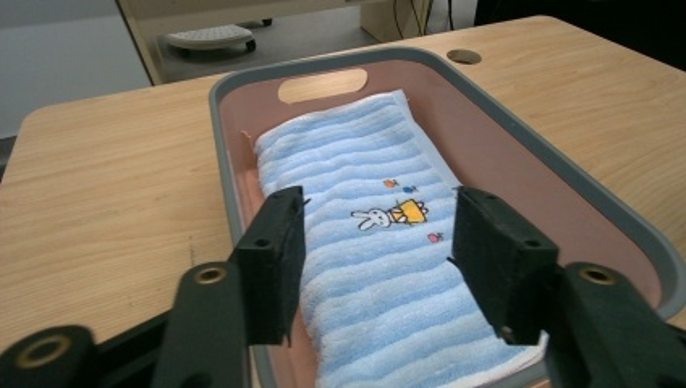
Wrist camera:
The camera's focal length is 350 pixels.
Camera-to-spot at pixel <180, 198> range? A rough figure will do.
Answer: I'd say 0.31 m.
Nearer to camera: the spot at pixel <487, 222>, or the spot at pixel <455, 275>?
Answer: the spot at pixel <487, 222>
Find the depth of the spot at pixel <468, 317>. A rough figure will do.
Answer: The spot at pixel <468, 317> sits about 0.20 m away.
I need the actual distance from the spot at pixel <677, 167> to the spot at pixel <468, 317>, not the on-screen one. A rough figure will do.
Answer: It's about 0.30 m.
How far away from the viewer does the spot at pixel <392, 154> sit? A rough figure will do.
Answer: It's 0.31 m away.
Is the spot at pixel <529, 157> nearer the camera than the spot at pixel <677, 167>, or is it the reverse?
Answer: The spot at pixel <529, 157> is closer to the camera.
